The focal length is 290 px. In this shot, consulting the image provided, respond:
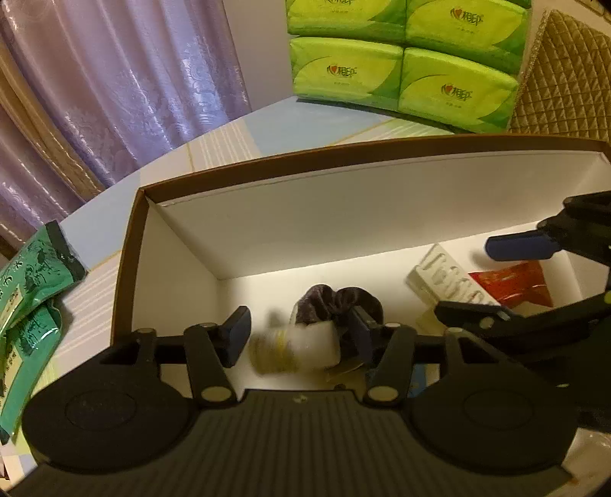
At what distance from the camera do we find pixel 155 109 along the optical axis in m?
0.940

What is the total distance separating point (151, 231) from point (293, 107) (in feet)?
0.868

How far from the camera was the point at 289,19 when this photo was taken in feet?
0.794

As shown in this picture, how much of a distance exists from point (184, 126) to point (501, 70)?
116.9 cm

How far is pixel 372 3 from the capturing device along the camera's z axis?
20.1 centimetres

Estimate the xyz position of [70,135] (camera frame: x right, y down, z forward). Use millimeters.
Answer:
(-862, -402, 743)

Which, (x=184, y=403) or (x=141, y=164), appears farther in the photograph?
(x=141, y=164)

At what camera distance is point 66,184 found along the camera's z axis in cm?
87.4

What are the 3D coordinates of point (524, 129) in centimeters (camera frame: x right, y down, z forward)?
(56.1, -28.6, 50.7)

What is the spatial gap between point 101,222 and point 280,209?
0.828ft

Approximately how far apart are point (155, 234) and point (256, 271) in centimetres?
9.6

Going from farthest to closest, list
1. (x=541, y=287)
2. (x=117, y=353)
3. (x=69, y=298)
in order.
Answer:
1. (x=69, y=298)
2. (x=541, y=287)
3. (x=117, y=353)

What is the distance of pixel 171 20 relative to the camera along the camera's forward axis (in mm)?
679

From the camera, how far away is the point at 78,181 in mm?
877

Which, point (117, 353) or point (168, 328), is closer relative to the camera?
point (117, 353)

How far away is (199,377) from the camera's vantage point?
0.066 m

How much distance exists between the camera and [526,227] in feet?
0.682

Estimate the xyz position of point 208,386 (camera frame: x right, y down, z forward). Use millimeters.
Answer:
(-23, 36, 62)

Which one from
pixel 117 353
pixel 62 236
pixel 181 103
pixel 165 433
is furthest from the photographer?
pixel 181 103

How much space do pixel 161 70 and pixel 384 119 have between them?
953 millimetres

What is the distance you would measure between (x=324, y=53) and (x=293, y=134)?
10.2cm

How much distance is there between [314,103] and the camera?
0.327 meters
